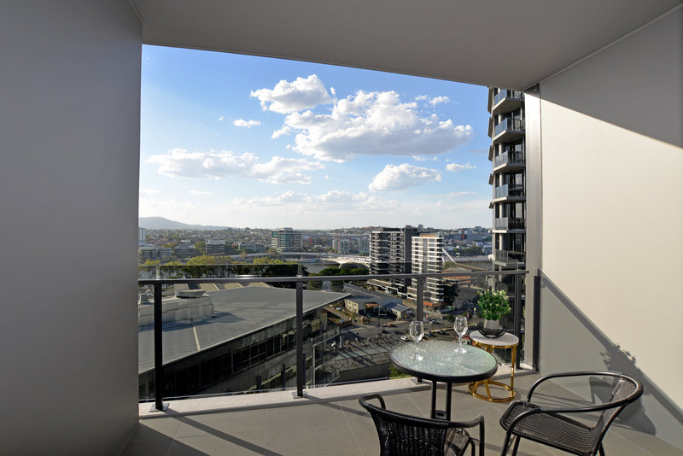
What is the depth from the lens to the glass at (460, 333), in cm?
222.5
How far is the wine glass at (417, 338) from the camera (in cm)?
209.7
